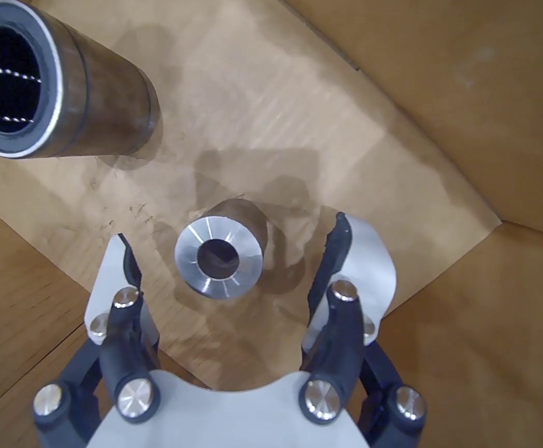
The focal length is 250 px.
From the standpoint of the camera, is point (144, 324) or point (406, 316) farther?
point (406, 316)

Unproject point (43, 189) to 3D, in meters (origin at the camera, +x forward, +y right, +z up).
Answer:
(0.145, -0.152, 0.024)

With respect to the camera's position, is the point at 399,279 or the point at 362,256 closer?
the point at 362,256

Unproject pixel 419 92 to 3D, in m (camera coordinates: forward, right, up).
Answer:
(0.105, 0.061, 0.054)

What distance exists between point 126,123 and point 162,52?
49 millimetres

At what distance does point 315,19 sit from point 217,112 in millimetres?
63

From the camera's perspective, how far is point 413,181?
0.14 metres

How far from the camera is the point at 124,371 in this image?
0.193 feet

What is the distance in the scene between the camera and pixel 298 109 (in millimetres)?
129

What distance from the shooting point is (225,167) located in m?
0.14

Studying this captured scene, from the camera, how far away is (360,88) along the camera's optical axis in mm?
125

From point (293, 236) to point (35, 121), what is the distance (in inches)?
4.98

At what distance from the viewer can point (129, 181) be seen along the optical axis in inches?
5.62

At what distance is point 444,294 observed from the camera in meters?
0.14

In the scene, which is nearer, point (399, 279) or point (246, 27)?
point (246, 27)

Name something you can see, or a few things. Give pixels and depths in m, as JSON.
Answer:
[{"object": "hollow bore", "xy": [51, 94], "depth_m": 0.066}, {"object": "small shiny metal bushing", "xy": [217, 265], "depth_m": 0.106}]

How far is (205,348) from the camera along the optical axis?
0.17 m

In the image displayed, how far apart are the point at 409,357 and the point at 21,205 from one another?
0.26 m
